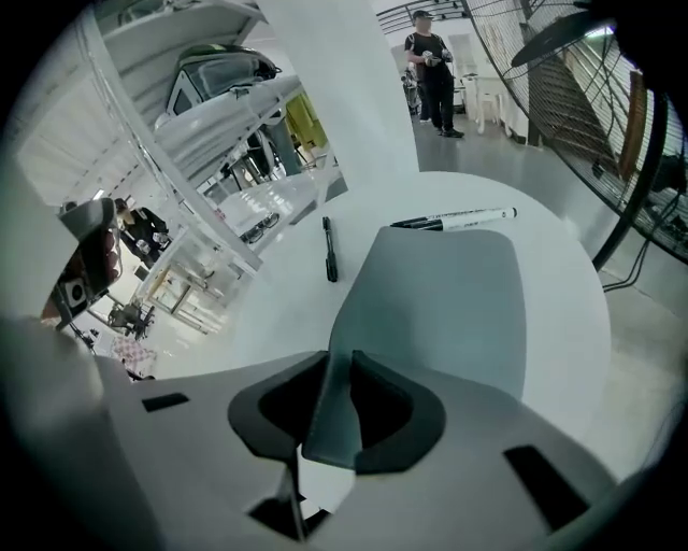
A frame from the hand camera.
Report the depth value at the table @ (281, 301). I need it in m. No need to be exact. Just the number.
0.21
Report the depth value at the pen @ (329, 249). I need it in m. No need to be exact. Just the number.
0.22
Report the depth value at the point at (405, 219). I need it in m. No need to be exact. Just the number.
0.22
